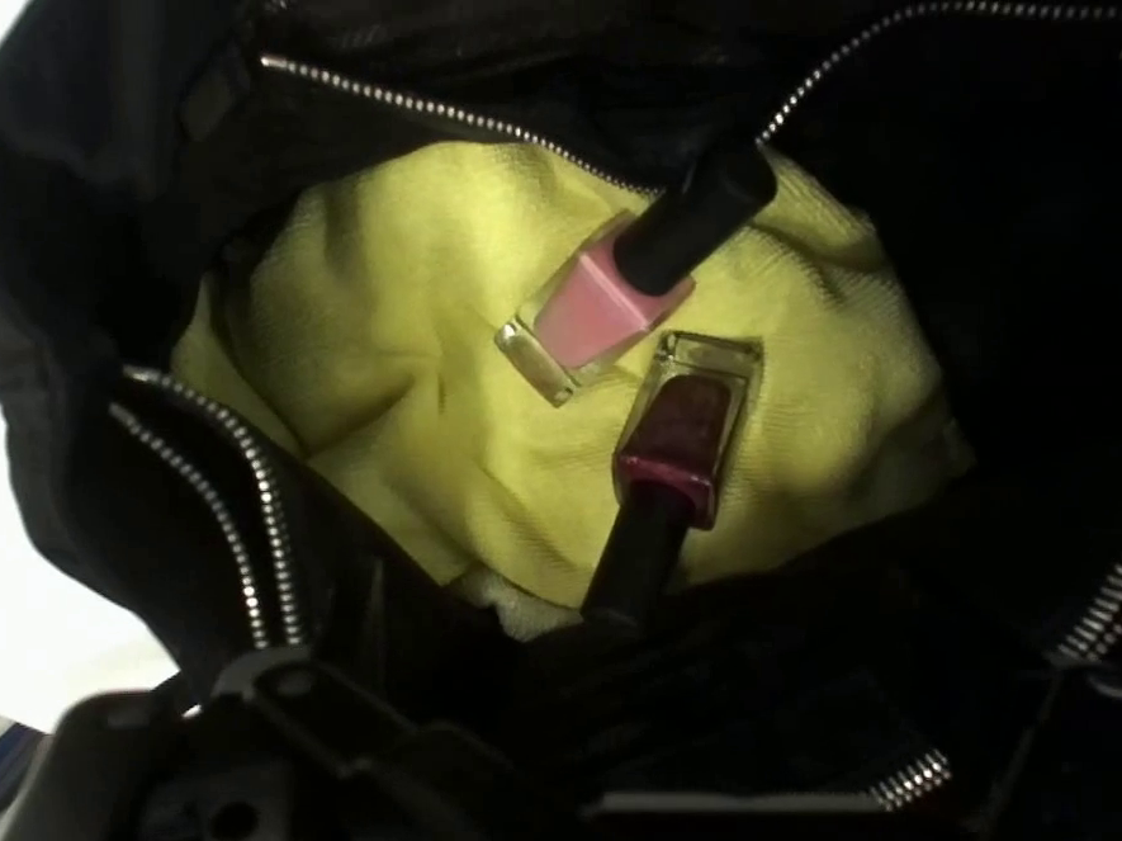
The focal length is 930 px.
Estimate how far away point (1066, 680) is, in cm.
11.7
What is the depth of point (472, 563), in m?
0.280
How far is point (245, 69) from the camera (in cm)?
18.0
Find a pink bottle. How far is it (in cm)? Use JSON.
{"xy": [605, 305], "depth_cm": 22.7}
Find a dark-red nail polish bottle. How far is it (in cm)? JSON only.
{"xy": [681, 433], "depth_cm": 23.2}
